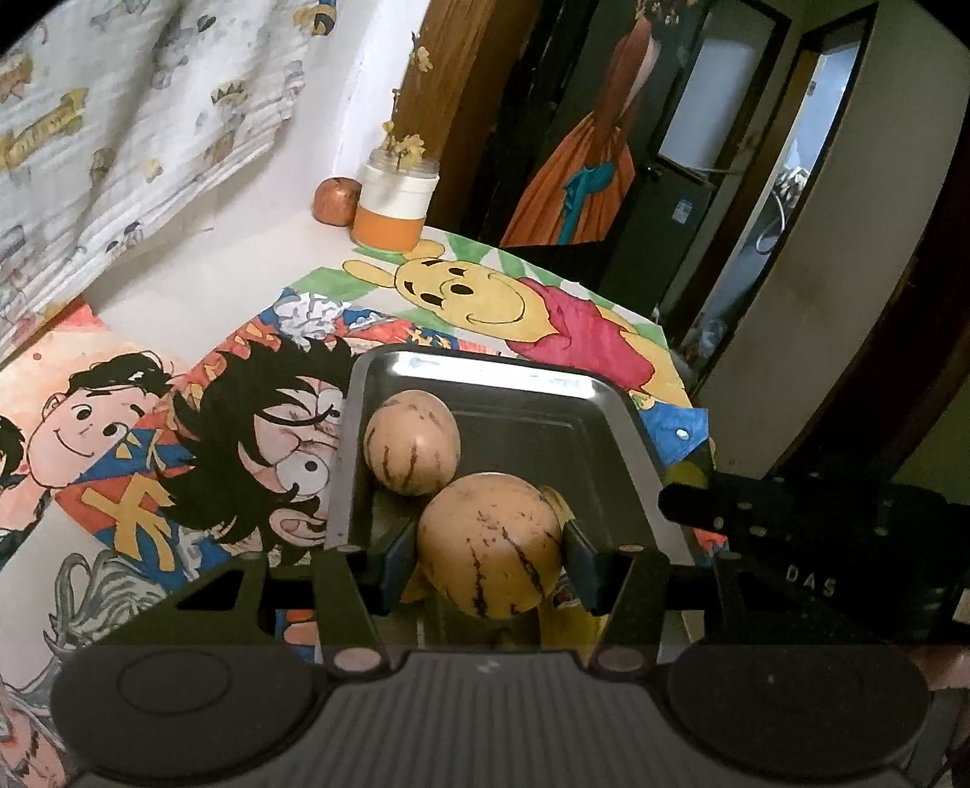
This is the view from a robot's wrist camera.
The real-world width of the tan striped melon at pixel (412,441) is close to 0.049 m.
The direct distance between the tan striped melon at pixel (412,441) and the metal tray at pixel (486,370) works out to 0.127 m.
